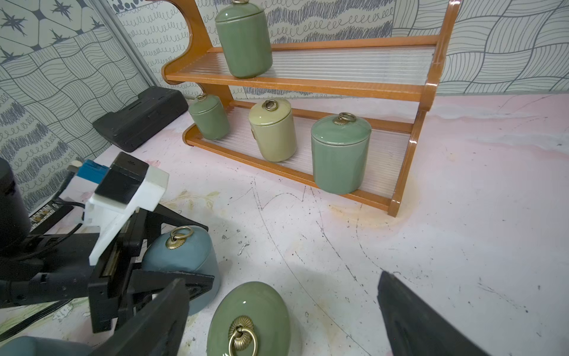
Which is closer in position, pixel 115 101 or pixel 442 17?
pixel 442 17

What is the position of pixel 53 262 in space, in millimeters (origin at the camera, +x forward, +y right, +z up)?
(177, -203, -74)

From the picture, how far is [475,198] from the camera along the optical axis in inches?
11.00

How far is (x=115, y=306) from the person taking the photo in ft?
0.578

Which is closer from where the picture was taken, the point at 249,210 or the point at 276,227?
the point at 276,227

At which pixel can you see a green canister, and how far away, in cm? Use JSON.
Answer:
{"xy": [249, 320], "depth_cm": 16.7}

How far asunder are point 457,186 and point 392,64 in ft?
0.638

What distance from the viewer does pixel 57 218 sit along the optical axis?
446mm

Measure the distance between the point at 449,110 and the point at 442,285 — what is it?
0.336 meters

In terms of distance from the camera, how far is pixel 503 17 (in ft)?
1.152

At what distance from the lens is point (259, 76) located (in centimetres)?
31.5

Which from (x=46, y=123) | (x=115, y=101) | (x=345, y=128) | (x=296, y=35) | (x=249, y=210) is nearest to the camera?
(x=345, y=128)

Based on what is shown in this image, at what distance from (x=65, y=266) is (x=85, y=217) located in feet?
0.145

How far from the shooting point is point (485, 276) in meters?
0.223

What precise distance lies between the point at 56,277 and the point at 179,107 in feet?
1.865

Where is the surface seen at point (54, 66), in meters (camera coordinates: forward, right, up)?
(0.536, -0.614, 0.269)

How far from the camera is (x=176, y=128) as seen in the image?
2.004 ft

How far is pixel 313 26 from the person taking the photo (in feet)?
1.508
